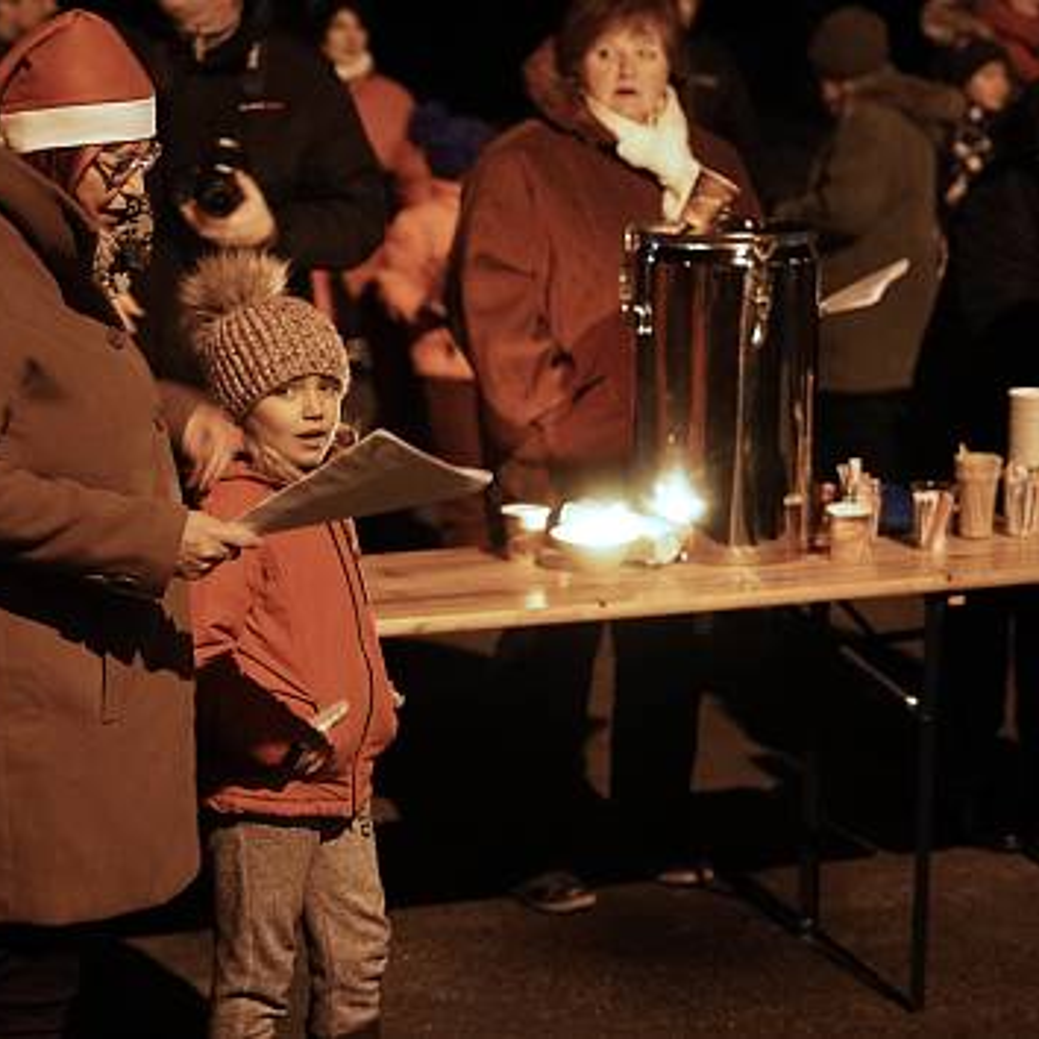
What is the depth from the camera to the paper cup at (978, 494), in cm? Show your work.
Edge pixels: (980, 451), (972, 539)
Actual size across the view: about 18.2 cm
Size in pixels = sqrt((980 - 972)^2 + (539 - 451)^2) = 88 px
Focal length: about 2640 px
Distance from the camera = focal length * actual size / size in pixels = 2640 * 18.2 / 88 = 546.0 cm
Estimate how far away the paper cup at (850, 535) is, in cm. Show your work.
Edge pixels: (850, 502), (850, 561)
Actual size across the view: about 12.0 cm
Size in pixels = 561 - 502 = 59 px
Distance from the camera = focal length * actual size / size in pixels = 2640 * 12.0 / 59 = 536.9 cm
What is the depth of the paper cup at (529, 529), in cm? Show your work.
Edge pixels: (526, 503), (526, 563)
Actual size across the view: about 12.4 cm
Size in pixels = 563 - 503 = 60 px
Distance from the camera = focal length * actual size / size in pixels = 2640 * 12.4 / 60 = 545.6 cm
